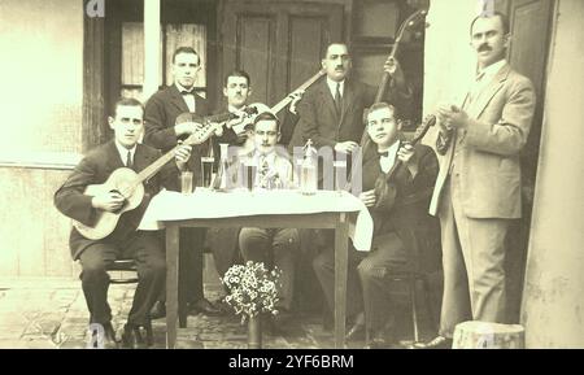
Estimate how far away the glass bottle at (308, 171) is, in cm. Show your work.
Opposite edges: (309, 139), (308, 195)
Real size ≈ 35.6 cm
Size in the image = √((309 - 308)² + (195 - 139)²) = 56 px
Focal length ≈ 810 px
Depth = focal length × real size / size in the image = 810 × 35.6 / 56 = 514.9 cm
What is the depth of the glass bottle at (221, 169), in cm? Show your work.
Opposite edges: (227, 143), (218, 190)
Real size ≈ 30.2 cm
Size in the image = √((227 - 218)² + (190 - 143)²) = 48 px
Depth = focal length × real size / size in the image = 810 × 30.2 / 48 = 509.6 cm
